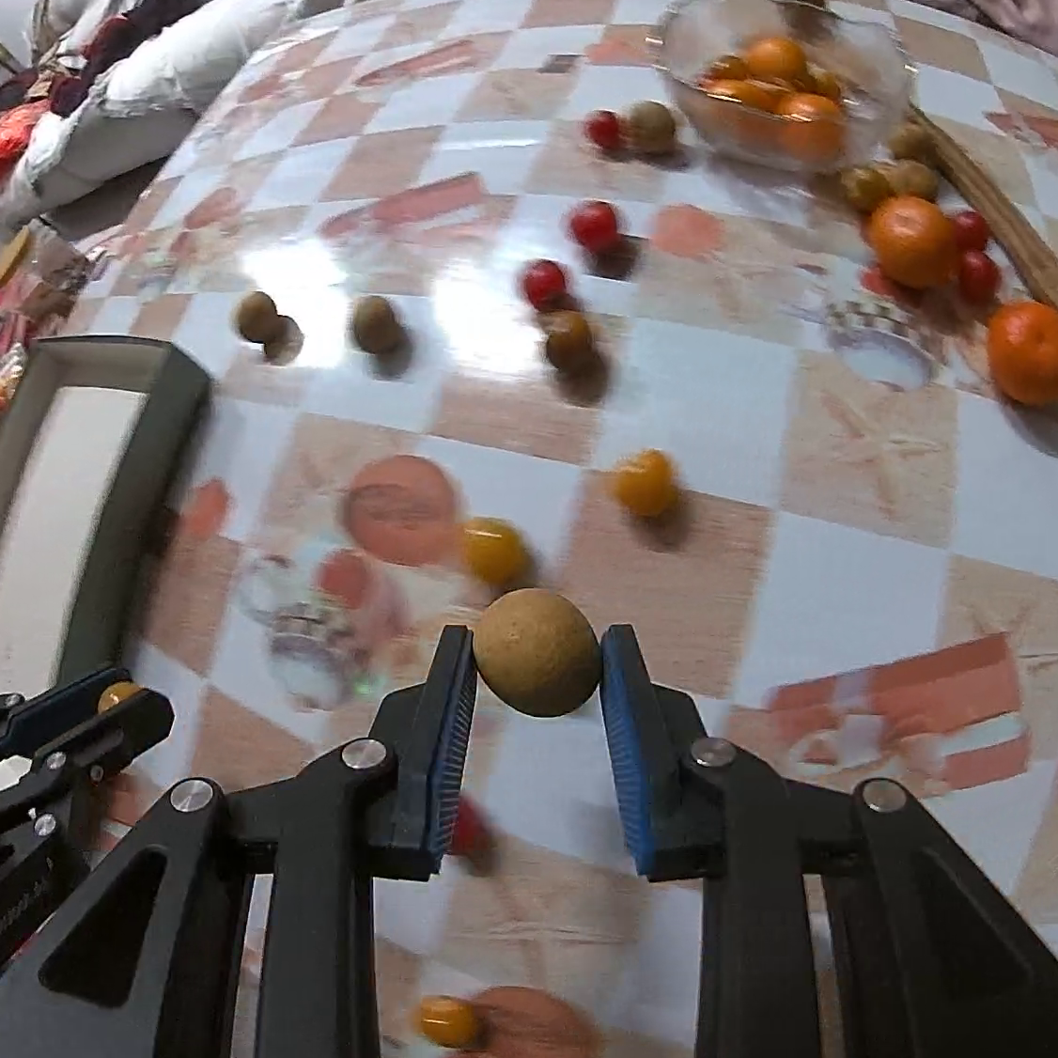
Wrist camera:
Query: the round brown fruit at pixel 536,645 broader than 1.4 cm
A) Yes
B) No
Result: A
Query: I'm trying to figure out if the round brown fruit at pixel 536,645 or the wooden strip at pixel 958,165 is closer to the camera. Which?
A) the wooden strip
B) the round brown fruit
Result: B
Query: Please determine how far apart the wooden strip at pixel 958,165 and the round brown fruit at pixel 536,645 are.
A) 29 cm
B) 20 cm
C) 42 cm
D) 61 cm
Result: A
